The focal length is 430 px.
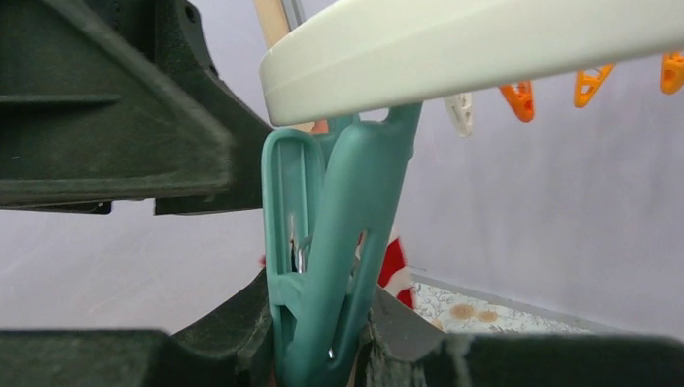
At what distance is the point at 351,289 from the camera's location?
78mm

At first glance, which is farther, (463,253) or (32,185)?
(463,253)

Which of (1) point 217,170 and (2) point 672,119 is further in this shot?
(2) point 672,119

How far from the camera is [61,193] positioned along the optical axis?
0.317 ft

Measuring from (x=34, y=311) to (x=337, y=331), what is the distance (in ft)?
2.017

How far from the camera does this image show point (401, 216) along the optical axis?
803 millimetres

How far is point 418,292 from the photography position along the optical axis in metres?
0.774

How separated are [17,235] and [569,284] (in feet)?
2.458

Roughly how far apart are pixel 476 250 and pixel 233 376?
70.2cm

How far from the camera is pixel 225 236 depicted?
0.707m

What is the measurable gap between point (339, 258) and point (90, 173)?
70 mm

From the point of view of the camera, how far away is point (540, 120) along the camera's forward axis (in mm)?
556

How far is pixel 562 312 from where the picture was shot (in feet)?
2.121

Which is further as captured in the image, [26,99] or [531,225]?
[531,225]

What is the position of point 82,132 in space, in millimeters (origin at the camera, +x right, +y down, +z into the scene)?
(-65, -15, 102)

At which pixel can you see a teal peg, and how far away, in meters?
[328, 262], 0.072 meters

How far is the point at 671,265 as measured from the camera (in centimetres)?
52.5

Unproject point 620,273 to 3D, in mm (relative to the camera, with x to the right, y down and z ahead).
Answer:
(362, 105, 569)
